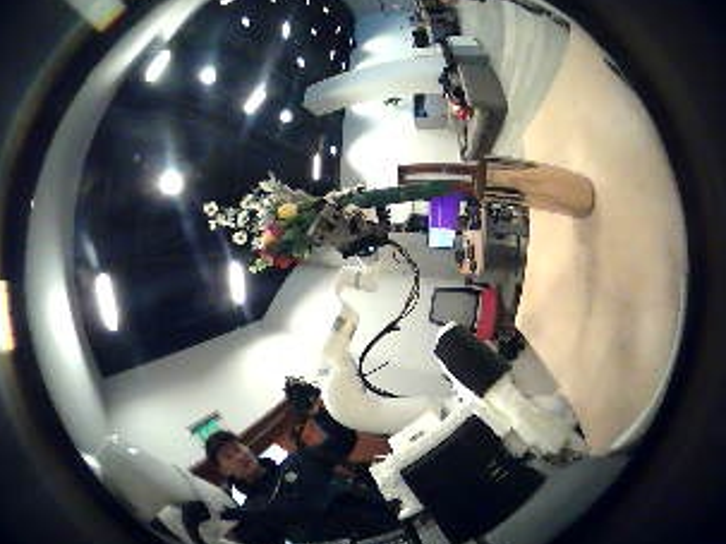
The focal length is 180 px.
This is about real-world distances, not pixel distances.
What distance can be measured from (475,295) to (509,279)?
0.653m

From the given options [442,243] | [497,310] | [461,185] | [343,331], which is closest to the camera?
[461,185]

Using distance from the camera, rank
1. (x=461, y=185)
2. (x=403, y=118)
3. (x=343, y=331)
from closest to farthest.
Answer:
(x=461, y=185) < (x=343, y=331) < (x=403, y=118)

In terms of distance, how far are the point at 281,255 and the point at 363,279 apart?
0.988 feet

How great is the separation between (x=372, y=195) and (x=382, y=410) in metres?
0.500

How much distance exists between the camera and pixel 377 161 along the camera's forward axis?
154.21 inches

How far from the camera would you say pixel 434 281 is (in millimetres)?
2478

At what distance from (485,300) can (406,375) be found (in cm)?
109.5

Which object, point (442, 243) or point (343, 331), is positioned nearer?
point (343, 331)

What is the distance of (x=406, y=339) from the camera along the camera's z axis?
2063mm

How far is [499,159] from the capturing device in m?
0.263

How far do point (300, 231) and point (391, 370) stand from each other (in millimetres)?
1864

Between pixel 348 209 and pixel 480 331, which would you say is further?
pixel 480 331

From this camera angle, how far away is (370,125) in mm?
3854

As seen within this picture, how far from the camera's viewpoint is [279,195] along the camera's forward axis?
430 mm

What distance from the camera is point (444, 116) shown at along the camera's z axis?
2716 millimetres

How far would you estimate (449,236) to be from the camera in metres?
1.959

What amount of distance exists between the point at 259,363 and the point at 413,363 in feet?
6.144

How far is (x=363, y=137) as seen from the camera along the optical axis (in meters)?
3.977

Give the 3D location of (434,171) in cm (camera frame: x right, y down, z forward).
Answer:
(157.4, -217.3, 347.9)

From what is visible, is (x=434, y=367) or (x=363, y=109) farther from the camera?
(x=363, y=109)

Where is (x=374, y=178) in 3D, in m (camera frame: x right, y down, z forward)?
(0.296, -2.213, 4.010)

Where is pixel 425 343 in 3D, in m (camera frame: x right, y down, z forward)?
(0.725, 0.834, 1.975)
